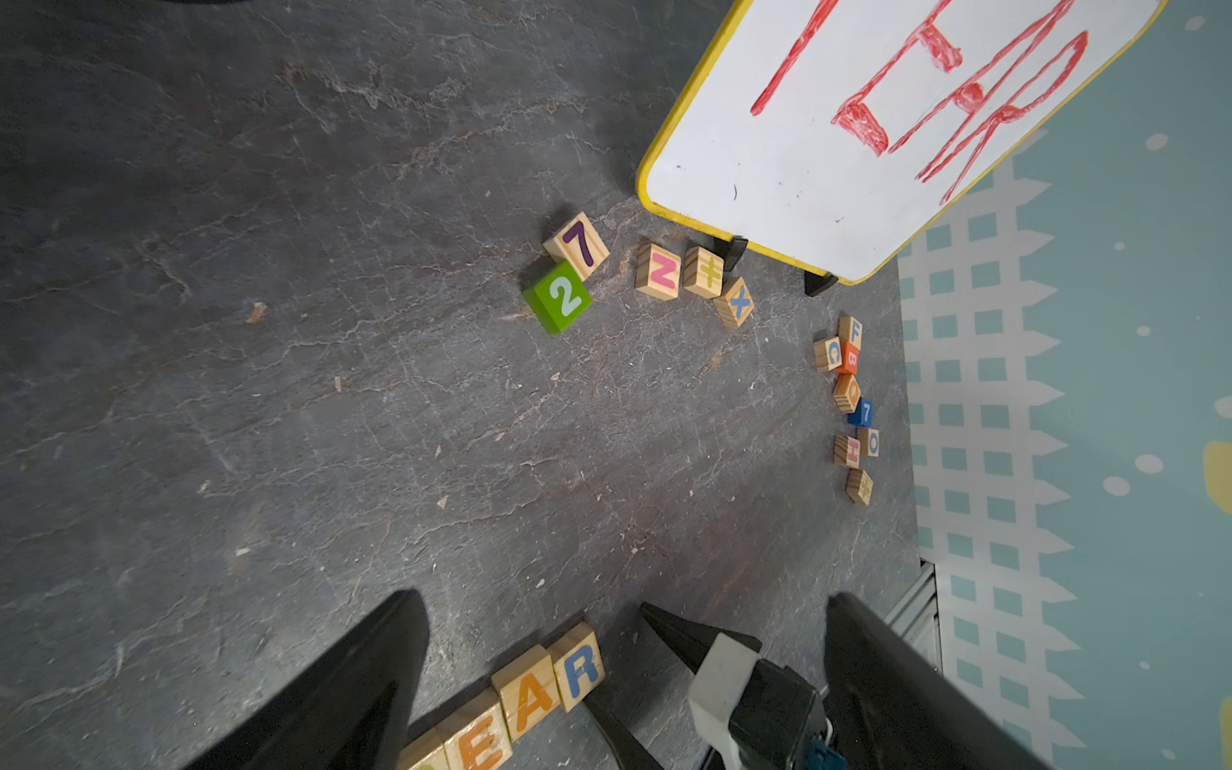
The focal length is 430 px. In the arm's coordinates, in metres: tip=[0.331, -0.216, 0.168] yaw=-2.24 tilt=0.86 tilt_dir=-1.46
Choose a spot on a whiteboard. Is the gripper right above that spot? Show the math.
Whiteboard: pixel (849, 110)
Where the gripper would land: (424, 505)
Offset right in the image ≈ 0.223 m
Offset up in the image ≈ 0.229 m
Image right, in the arm's axes = (cos(yaw), sin(yaw)) = (cos(-2.24), sin(-2.24)) = (-0.620, -0.784)
Image up, in the arm's axes = (-sin(yaw), cos(yaw)) = (0.784, -0.620)
Move = offset right × image right + offset up × image up = 0.223 × (-0.620, -0.784) + 0.229 × (0.784, -0.620) = (0.041, -0.317) m
Target = tip + move = (0.331, -0.216) + (0.041, -0.317) = (0.372, -0.533) m
Length of the move = √(0.041² + (-0.317)²) = 0.320 m
Lined up (within 0.02 m)? 0.320 ≥ 0.02, so no
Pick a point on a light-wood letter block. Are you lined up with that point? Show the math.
Light-wood letter block: pixel (575, 653)
Where the gripper would land: (424, 505)
Offset right in the image ≈ 0.083 m
Offset up in the image ≈ -0.087 m
Image right, in the arm's axes = (cos(yaw), sin(yaw)) = (cos(-2.24), sin(-2.24)) = (-0.620, -0.784)
Image up, in the arm's axes = (-sin(yaw), cos(yaw)) = (0.784, -0.620)
Move = offset right × image right + offset up × image up = 0.083 × (-0.620, -0.784) + (-0.087) × (0.784, -0.620) = (-0.120, -0.011) m
Target = tip + move = (0.331, -0.216) + (-0.120, -0.011) = (0.211, -0.227) m
Length of the move = √((-0.120)² + (-0.011)²) = 0.121 m
Lined up (within 0.02 m)? 0.121 ≥ 0.02, so no
